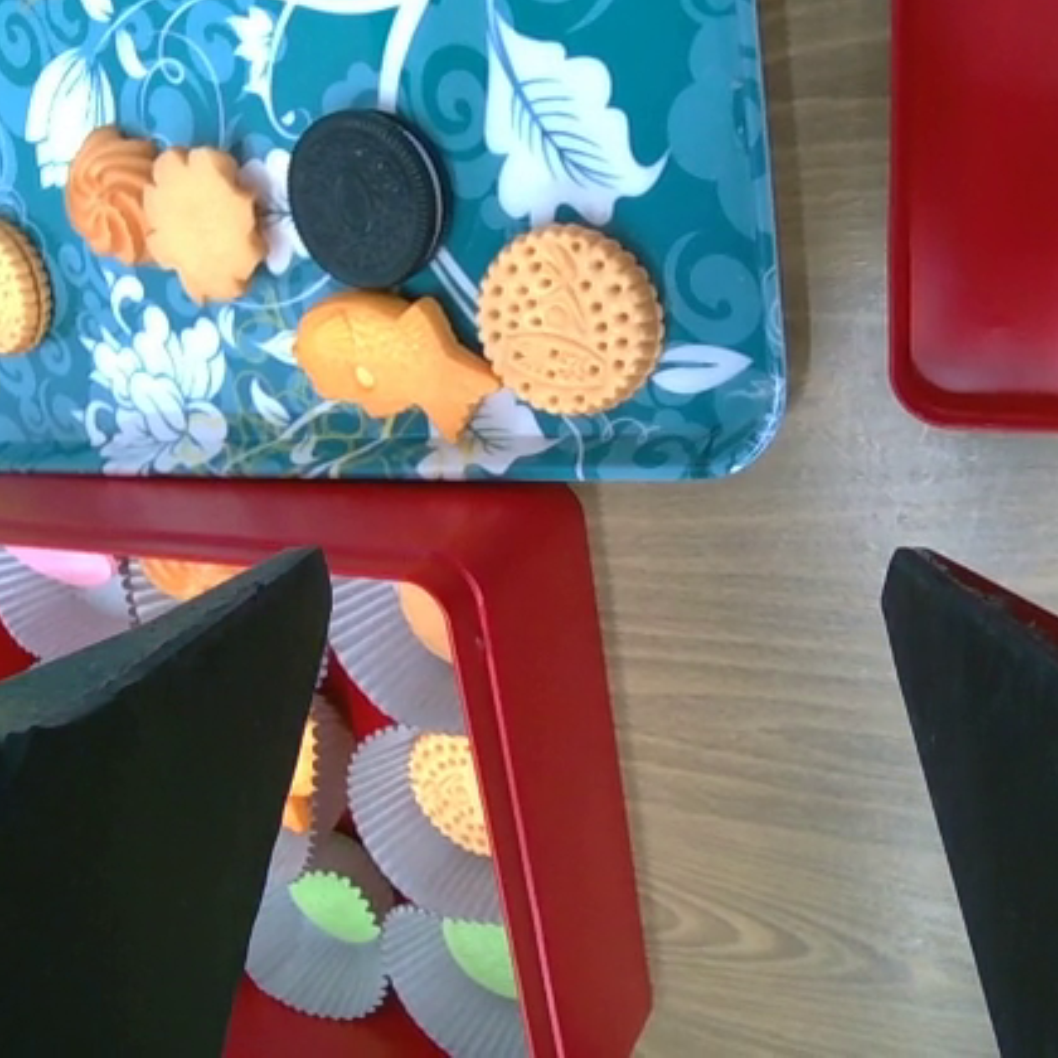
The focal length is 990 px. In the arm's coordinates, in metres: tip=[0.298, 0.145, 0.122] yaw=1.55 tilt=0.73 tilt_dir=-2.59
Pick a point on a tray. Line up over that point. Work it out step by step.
Tray: at (547, 6)
Where the gripper would land: (783, 426)
Offset right in the image ~ -0.061 m
Offset up in the image ~ 0.096 m
Image right, in the arm's axes = (cos(yaw), sin(yaw)) = (cos(1.55), sin(1.55)) = (0.021, 1.000)
Image up, in the arm's axes = (-sin(yaw), cos(yaw)) = (-1.000, 0.021)
Move = offset right * image right + offset up * image up = -0.061 * (0.021, 1.000) + 0.096 * (-1.000, 0.021) = (-0.097, -0.059) m
Goal = tip + move = (0.298, 0.145) + (-0.097, -0.059) = (0.201, 0.086) m
Distance to move = sqrt((-0.097)**2 + (-0.059)**2) = 0.114 m
Lined up before moving (within 0.02 m)? 0.114 >= 0.02, so no
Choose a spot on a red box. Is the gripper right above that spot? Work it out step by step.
Red box: at (502, 552)
Where the gripper would land: (783, 426)
Offset right in the image ~ -0.063 m
Offset up in the image ~ -0.034 m
Image right, in the arm's axes = (cos(yaw), sin(yaw)) = (cos(1.55), sin(1.55)) = (0.021, 1.000)
Image up, in the arm's axes = (-sin(yaw), cos(yaw)) = (-1.000, 0.021)
Move = offset right * image right + offset up * image up = -0.063 * (0.021, 1.000) + (-0.034) * (-1.000, 0.021) = (0.033, -0.064) m
Goal = tip + move = (0.298, 0.145) + (0.033, -0.064) = (0.331, 0.081) m
Distance to move = sqrt(0.033**2 + (-0.064)**2) = 0.072 m
Lined up (within 0.02 m)? 0.072 >= 0.02, so no
